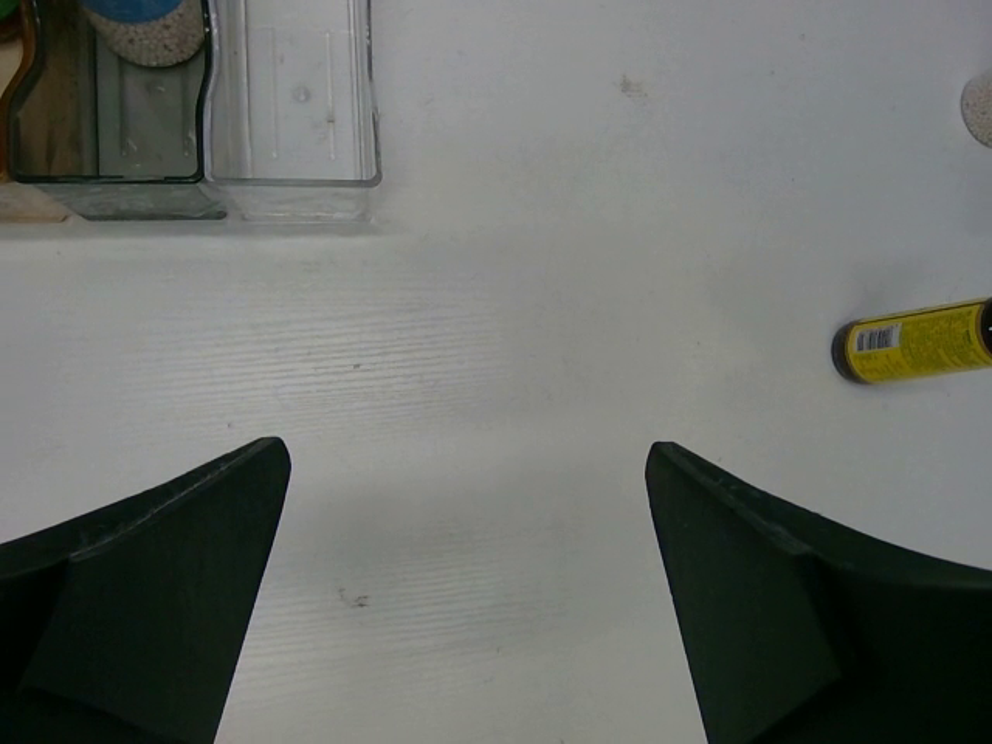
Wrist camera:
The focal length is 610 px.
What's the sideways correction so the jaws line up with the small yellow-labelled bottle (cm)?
24.7 centimeters right

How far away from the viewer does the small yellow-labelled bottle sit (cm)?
33.2 centimeters

